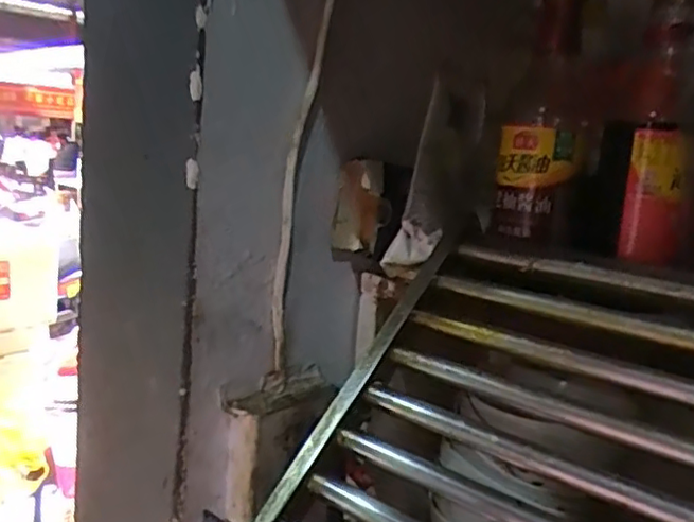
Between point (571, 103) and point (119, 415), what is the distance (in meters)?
0.42

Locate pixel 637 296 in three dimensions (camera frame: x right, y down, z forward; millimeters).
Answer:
(177, 22, 414)

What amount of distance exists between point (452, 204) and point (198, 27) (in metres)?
0.24

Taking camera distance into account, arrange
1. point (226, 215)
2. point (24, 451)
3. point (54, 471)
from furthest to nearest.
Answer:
point (54, 471) → point (24, 451) → point (226, 215)

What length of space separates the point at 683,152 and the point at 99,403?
442 millimetres

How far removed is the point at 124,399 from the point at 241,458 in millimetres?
94

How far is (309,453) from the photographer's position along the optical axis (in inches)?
16.57

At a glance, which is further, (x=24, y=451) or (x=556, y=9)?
(x=24, y=451)

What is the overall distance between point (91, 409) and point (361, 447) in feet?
0.72

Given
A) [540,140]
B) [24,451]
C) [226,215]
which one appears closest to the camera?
[226,215]

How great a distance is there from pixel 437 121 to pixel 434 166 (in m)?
0.03

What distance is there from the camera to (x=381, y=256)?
1.736ft

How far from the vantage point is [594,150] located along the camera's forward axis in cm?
48.4

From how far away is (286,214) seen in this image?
0.46 metres

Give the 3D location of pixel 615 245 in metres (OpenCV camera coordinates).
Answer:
(0.188, -0.011, 0.476)

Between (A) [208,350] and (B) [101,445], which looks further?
(B) [101,445]

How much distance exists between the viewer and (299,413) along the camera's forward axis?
493mm

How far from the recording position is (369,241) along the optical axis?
53.5 centimetres

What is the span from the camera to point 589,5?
0.51 m

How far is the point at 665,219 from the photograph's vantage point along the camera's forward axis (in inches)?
17.64

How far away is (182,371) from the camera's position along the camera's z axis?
1.456ft

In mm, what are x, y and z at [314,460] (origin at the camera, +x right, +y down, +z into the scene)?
(-20, 124, 420)
